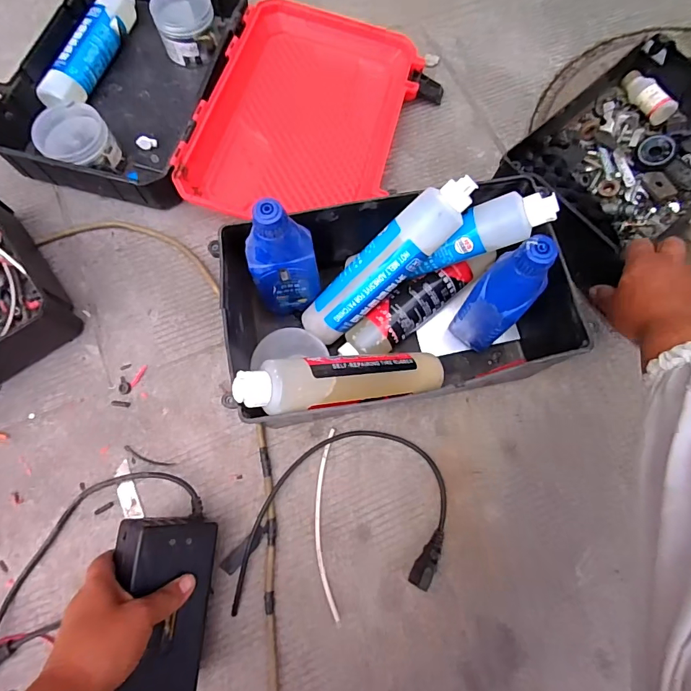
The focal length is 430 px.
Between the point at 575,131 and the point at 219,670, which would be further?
the point at 575,131

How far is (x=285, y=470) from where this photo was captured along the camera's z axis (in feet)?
1.587

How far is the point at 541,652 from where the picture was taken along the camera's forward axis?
0.440 metres

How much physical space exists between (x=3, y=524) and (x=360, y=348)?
0.422m

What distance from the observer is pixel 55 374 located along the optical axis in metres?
0.506

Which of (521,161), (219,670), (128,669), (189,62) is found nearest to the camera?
(128,669)

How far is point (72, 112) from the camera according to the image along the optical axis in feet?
1.813

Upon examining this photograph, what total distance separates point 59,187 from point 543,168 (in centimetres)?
62.4

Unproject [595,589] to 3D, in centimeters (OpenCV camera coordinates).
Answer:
(26.3, 25.5, 45.7)

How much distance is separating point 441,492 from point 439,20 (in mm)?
750

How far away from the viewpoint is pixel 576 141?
585 millimetres

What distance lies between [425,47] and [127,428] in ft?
2.260

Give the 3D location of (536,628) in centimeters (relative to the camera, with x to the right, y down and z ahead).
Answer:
(19.5, 28.8, 44.7)

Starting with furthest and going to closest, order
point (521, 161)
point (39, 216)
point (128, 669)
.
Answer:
point (39, 216) → point (521, 161) → point (128, 669)

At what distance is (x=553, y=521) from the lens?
47.5 cm

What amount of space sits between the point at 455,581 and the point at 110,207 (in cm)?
61.8

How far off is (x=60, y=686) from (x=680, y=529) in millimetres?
385

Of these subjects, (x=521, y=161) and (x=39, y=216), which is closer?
(x=521, y=161)

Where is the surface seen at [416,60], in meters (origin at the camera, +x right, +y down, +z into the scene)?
(0.103, -0.416, 0.611)

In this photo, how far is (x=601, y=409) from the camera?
503 millimetres

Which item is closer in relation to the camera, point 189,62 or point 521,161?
point 521,161

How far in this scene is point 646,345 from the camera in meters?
0.345

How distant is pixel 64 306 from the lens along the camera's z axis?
1.622 ft
